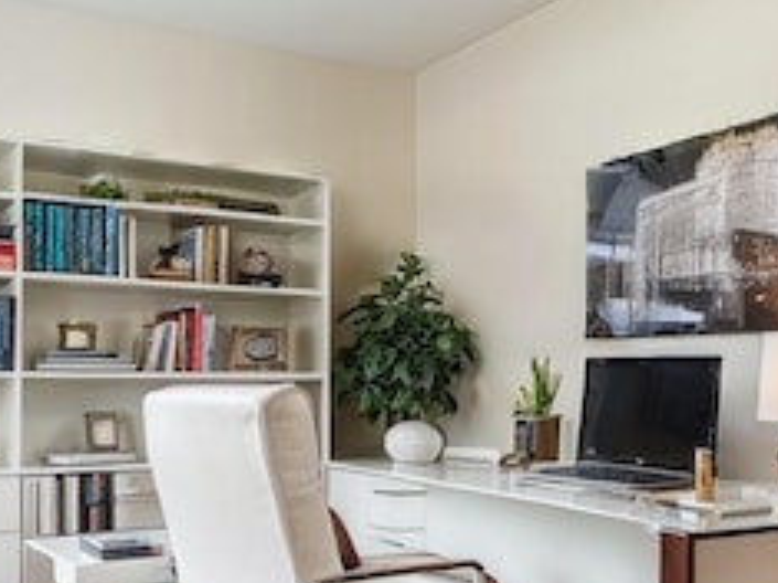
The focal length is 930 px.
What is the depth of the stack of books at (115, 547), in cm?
285.3
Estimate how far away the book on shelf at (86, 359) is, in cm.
354.5
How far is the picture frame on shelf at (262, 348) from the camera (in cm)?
391.0
